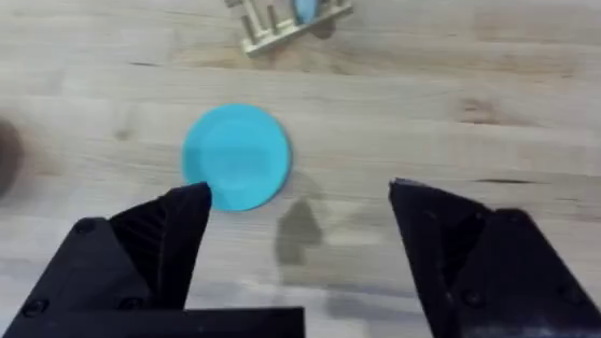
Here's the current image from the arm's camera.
Operator: Tell me the distance from the camera to pixel [505, 71]. Give it in mm.
Robot: 412 mm
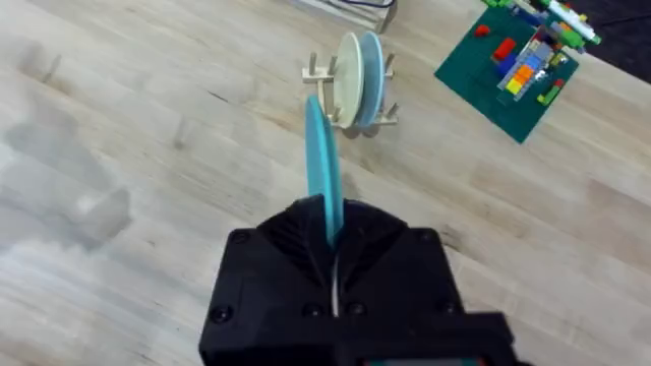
Operator: Tell me the distance from the camera to pixel [259, 199]. Give it in mm.
Robot: 494 mm
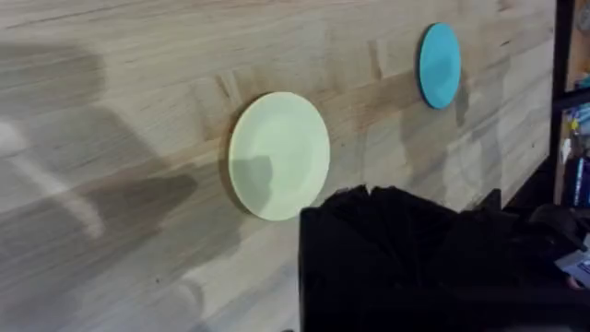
Operator: Tell me the distance from the camera to pixel [115, 35]. Give it in mm.
Robot: 210 mm
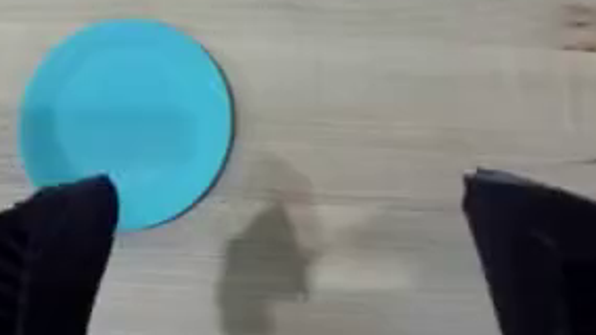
Operator: Tell me the distance from the camera to pixel [484, 13]. Give it in mm.
Robot: 417 mm
